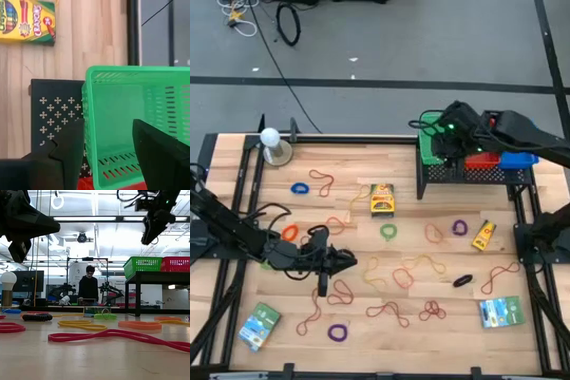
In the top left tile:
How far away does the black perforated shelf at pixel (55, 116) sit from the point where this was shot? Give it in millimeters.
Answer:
192 millimeters
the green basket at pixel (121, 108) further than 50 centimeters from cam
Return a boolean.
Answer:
False
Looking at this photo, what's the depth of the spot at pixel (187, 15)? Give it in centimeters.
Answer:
166.4 centimeters
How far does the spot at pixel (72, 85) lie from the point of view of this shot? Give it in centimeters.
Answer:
20.1 centimeters
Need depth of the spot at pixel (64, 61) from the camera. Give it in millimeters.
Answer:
338 millimeters
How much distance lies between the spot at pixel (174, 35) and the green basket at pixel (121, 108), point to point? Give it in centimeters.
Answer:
163.2 centimeters
